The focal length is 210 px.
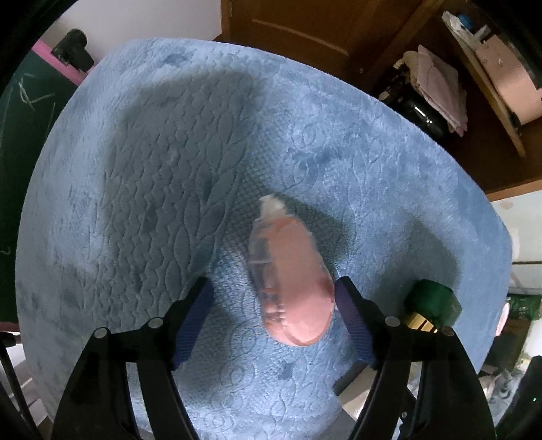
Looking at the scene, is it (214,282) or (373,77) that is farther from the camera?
(373,77)

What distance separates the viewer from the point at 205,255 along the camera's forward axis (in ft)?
0.379

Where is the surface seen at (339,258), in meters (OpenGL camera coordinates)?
(0.042, -0.020, -0.125)

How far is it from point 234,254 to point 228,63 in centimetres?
14.8

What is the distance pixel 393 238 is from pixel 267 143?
10.8 centimetres

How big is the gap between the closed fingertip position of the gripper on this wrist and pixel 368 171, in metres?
0.101

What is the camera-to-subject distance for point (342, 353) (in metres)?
0.120

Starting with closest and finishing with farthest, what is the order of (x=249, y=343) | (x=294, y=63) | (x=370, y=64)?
1. (x=249, y=343)
2. (x=294, y=63)
3. (x=370, y=64)

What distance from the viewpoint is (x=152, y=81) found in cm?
11.9

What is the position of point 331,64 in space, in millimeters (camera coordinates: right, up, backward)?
(304, 830, -794)

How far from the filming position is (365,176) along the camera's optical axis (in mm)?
132

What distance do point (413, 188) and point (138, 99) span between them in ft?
0.756

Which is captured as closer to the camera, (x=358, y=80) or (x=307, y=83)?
(x=307, y=83)

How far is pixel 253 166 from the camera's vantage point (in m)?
0.123

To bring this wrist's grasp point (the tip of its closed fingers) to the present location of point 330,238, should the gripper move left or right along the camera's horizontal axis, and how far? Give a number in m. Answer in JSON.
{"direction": "right", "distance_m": 0.036}

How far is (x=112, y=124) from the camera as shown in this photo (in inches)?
4.44

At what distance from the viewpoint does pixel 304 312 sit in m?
0.096

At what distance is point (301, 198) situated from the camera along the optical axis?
12.5 centimetres

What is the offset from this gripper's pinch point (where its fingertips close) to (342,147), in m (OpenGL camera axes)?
(0.050, 0.090, -0.001)

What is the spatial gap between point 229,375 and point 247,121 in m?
0.169

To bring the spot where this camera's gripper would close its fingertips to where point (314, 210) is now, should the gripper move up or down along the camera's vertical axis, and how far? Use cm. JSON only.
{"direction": "up", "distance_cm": 4.4}

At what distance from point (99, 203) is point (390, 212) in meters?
0.207

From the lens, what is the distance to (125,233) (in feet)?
0.360

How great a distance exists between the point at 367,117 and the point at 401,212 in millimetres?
79

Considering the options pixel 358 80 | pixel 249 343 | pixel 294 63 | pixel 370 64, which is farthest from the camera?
pixel 358 80

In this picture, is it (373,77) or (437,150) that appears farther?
(373,77)

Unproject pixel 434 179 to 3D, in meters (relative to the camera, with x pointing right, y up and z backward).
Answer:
(0.145, 0.042, -0.141)
